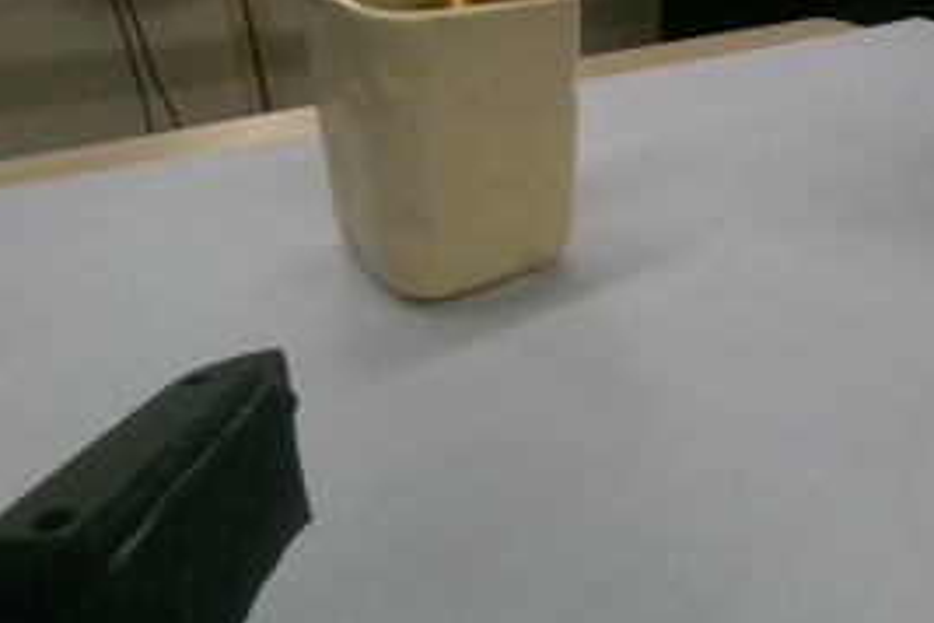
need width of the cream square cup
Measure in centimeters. 9.2 cm
